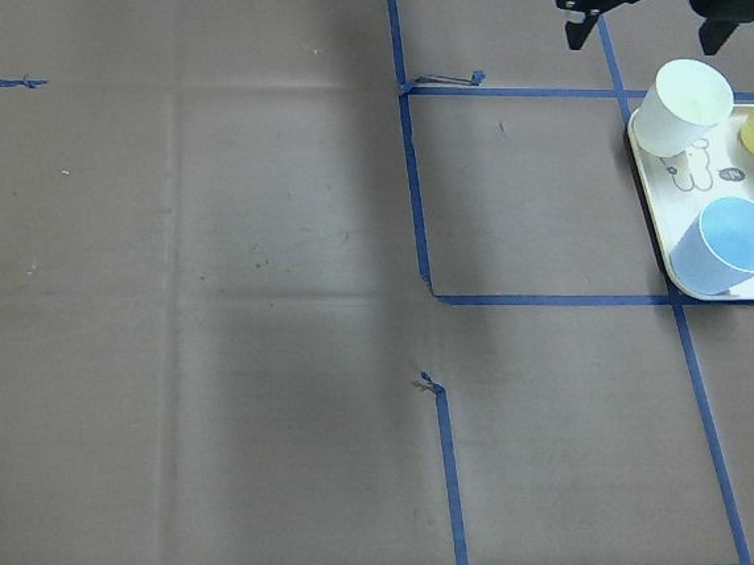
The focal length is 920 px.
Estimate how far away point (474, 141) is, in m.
0.953
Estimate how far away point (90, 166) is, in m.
0.919
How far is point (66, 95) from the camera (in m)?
0.963
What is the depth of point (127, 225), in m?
0.887
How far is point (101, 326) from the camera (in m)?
0.837
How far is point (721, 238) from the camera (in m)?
0.877
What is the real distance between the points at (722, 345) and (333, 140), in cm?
41.4
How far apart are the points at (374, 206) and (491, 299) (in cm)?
14.1
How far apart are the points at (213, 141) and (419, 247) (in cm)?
23.2
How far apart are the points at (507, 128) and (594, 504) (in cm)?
37.7
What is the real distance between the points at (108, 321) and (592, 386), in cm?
44.3
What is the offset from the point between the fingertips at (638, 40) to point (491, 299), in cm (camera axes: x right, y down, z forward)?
-3.2, 21.1, 25.1
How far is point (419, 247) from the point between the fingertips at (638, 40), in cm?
33.7
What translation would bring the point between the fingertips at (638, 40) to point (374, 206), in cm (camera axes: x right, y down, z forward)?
-13.8, 12.6, 28.8
